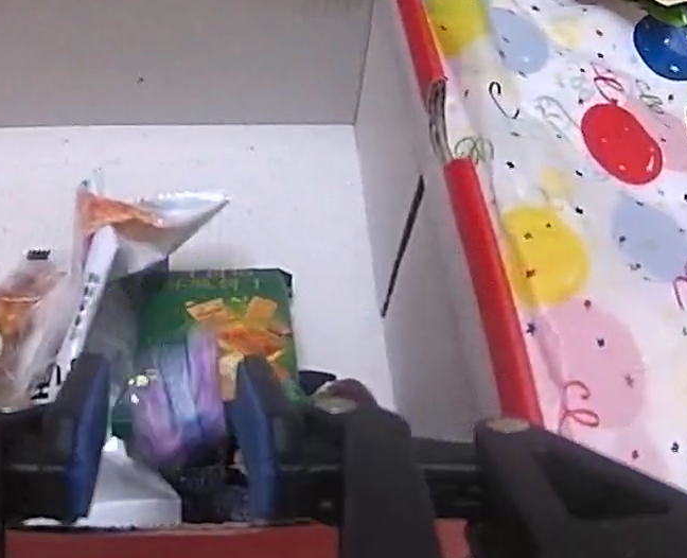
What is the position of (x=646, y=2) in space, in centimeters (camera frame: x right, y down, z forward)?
(18.1, -15.0, 41.3)

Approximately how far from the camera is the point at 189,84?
1.038ft

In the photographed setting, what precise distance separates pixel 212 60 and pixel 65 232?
0.299 feet

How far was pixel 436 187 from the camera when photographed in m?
0.213

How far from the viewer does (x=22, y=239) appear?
29.0 cm

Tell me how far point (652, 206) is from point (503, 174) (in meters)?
0.074

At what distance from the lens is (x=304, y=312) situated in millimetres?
290

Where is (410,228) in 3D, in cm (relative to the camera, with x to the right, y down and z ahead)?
(2.1, -1.5, 24.8)

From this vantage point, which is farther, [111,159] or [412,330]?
[111,159]

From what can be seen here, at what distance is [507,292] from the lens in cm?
17.6

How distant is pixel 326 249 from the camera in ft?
1.008

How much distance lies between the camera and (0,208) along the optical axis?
296mm

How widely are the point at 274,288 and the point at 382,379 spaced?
0.052 m

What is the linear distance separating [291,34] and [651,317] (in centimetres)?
18.3

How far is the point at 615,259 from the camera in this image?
312 millimetres

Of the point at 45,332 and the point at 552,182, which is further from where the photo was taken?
the point at 552,182

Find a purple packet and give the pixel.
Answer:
(176, 404)

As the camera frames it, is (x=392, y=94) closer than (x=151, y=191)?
Yes
